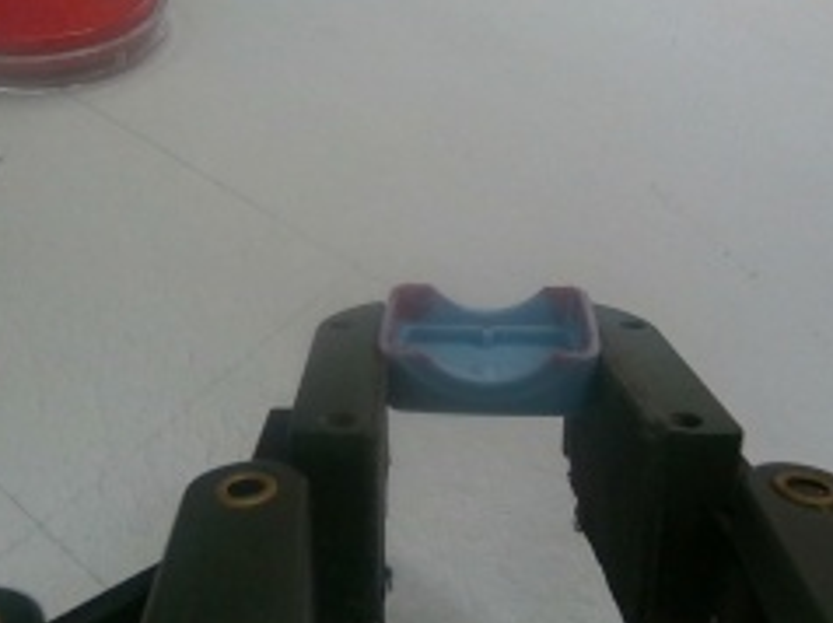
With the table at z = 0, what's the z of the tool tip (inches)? Approx. 1.9 inches.
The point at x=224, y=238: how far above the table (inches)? Approx. 0.0 inches.
